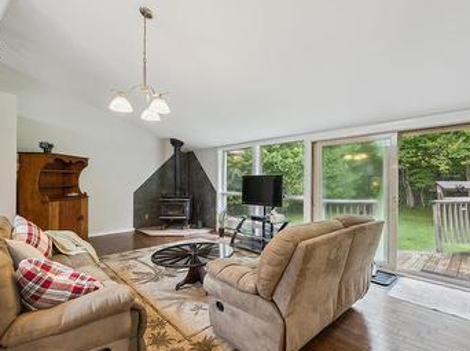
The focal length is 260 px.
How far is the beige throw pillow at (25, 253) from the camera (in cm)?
155.8
